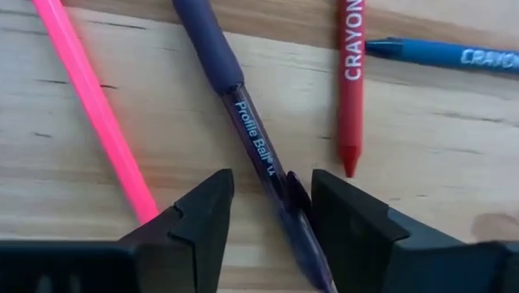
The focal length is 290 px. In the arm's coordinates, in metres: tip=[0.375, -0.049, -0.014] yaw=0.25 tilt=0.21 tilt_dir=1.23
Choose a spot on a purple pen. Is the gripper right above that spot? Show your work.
Purple pen: at (228, 86)
Spot straight below the gripper: (275, 184)
Offset right in the image ~ -0.018 m
Offset up in the image ~ 0.035 m
Image right, in the arm's axes = (cos(yaw), sin(yaw)) = (cos(0.25), sin(0.25)) = (0.969, 0.247)
Image up, in the arm's axes = (-sin(yaw), cos(yaw)) = (-0.247, 0.969)
Move = offset right * image right + offset up * image up = -0.018 * (0.969, 0.247) + 0.035 * (-0.247, 0.969) = (-0.026, 0.029) m
Target = tip + move = (0.375, -0.049) + (-0.026, 0.029) = (0.349, -0.020) m
Length of the move = sqrt((-0.026)**2 + 0.029**2) = 0.039 m
Lined up (within 0.02 m)? 0.039 >= 0.02, so no
